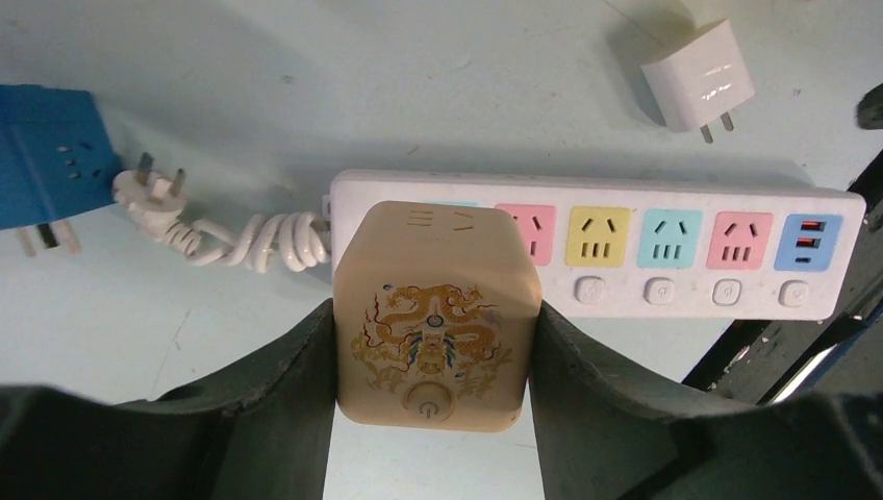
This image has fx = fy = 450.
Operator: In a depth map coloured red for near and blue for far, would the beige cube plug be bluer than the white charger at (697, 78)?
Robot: No
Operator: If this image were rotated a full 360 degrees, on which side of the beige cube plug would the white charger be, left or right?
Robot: Right
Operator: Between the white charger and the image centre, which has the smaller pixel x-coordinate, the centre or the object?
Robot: The centre
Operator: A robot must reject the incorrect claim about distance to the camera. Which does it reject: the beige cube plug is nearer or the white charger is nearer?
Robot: The white charger is nearer
